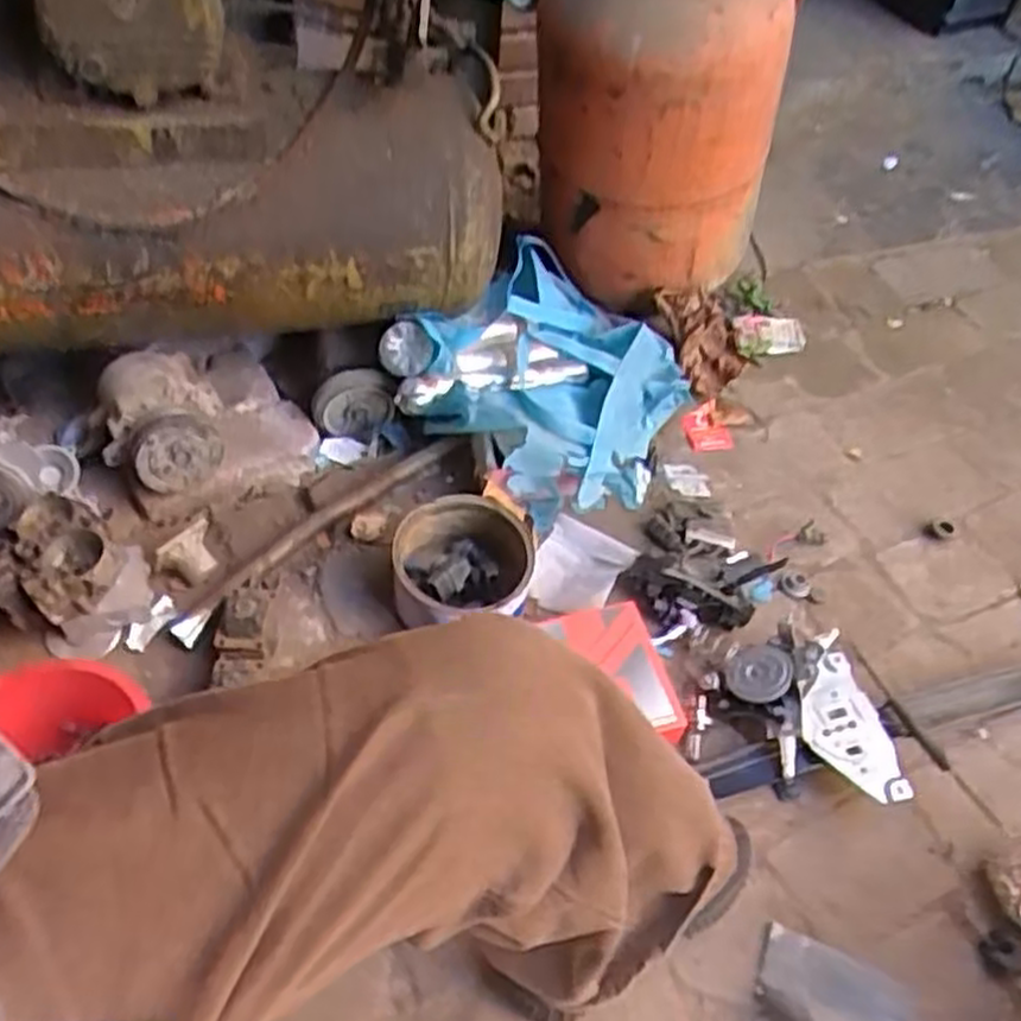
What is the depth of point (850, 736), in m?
0.931
